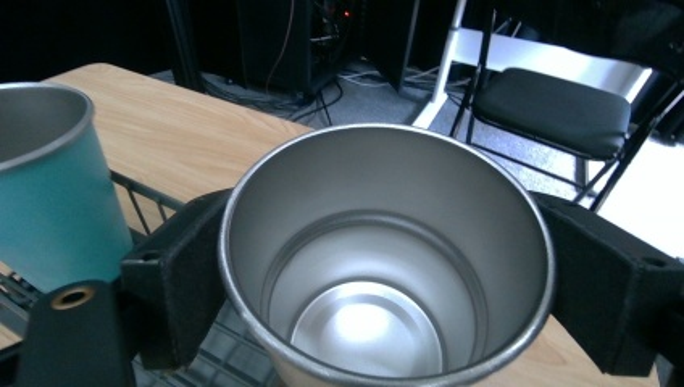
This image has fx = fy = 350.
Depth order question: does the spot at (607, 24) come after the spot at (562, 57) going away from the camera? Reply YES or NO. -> NO
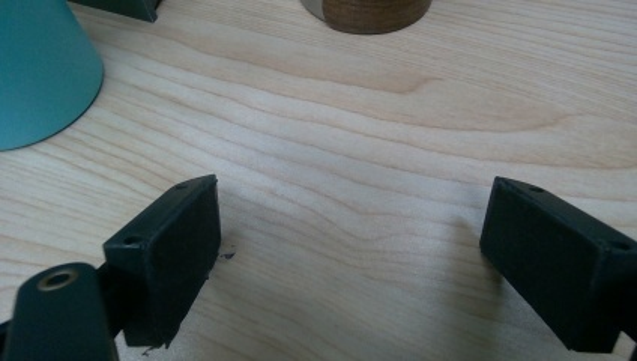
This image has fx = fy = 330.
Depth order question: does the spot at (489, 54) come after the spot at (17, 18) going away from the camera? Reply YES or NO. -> YES
